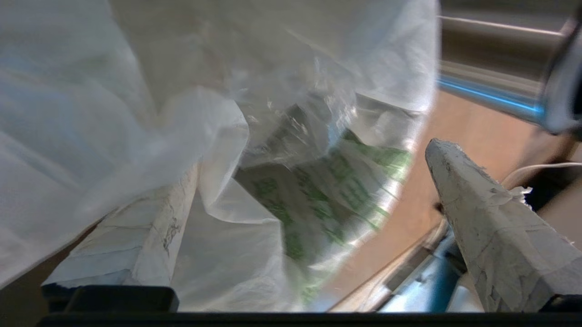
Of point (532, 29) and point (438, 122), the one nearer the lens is point (532, 29).
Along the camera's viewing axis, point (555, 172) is 139 centimeters out.
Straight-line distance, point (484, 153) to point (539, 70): 93 centimeters.
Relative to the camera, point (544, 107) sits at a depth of 23 centimeters.
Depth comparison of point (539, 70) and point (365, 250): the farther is point (365, 250).
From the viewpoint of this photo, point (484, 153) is 101 centimeters away.
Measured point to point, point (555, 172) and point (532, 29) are 161 centimeters apart.
